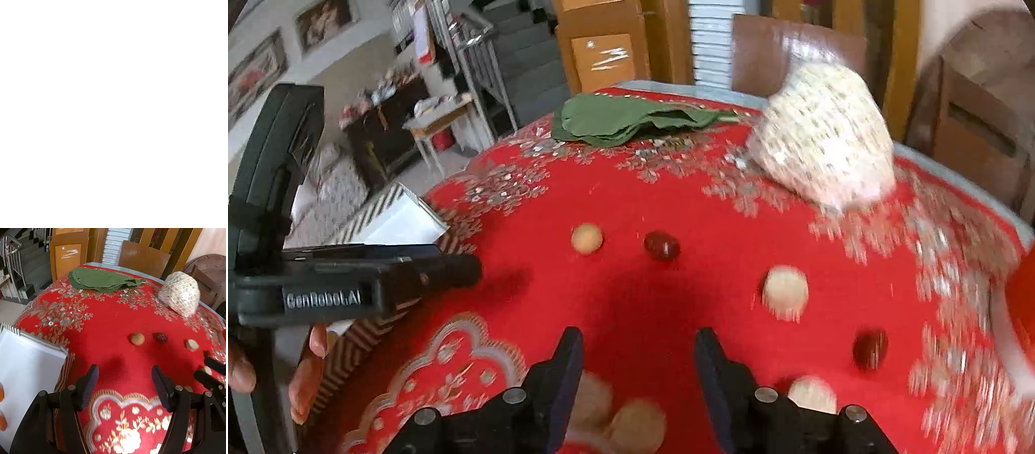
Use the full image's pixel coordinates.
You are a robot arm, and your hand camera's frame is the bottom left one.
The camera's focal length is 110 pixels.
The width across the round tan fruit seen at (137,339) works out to 0.026m.
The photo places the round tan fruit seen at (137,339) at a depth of 0.197m.
